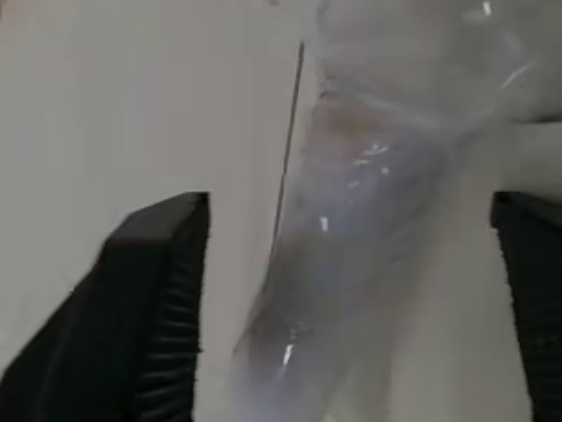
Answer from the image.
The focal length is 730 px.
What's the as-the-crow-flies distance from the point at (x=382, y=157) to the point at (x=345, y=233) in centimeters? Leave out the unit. 1.2
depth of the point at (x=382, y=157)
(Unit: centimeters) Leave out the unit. 9.6
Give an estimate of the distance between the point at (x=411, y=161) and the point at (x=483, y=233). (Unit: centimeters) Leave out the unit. 1.6
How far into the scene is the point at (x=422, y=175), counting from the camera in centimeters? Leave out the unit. 9.7
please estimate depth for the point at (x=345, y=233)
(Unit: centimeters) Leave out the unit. 10.2
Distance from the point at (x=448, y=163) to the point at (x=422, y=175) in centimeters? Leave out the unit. 0.4
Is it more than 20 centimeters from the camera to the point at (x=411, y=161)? nope
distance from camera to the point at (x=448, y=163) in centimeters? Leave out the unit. 9.7
